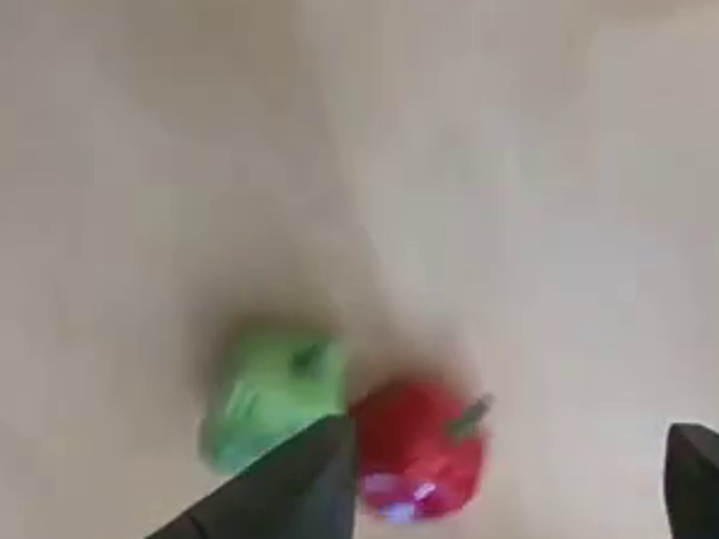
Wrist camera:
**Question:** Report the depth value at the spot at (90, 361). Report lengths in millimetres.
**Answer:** 184 millimetres.

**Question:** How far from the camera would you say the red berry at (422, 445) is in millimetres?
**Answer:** 166 millimetres.

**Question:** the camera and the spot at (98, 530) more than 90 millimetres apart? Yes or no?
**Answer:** Yes.

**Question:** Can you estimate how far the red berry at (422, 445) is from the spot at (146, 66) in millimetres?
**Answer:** 92 millimetres.

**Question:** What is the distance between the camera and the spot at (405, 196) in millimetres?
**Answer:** 158 millimetres.

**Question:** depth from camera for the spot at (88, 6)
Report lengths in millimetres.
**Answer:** 142 millimetres.

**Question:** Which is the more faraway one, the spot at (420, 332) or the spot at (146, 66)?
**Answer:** The spot at (420, 332).

